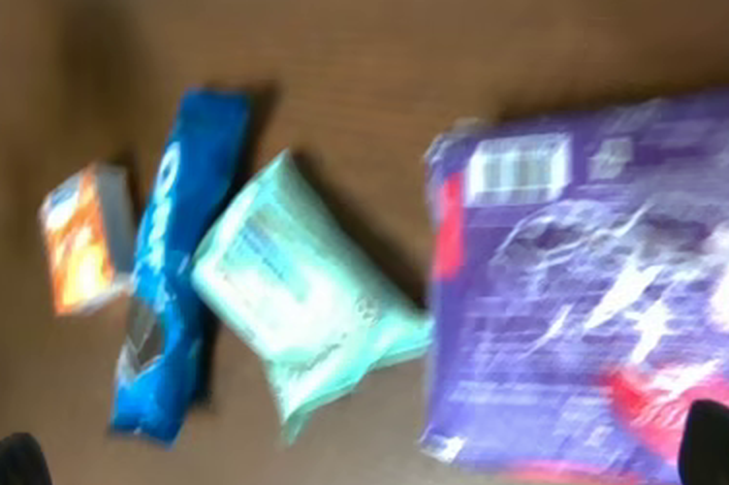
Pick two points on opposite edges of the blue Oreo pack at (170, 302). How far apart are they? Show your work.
True size ≈ 18.2 cm
Edges: (147, 434), (209, 92)
Size in pixels = √((209 - 147)² + (434 - 92)²) = 348 px
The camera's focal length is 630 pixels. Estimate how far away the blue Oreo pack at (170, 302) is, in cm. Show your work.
Distance = focal length · true size / size in pixels = 630 · 18.2 / 348 = 32.9 cm
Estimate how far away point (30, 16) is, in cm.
46.6
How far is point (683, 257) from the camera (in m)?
0.185
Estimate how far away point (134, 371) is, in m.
0.327
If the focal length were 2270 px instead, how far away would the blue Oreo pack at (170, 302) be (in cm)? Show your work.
Distance = focal length · true size / size in pixels = 2270 · 18.2 / 348 = 118.7 cm
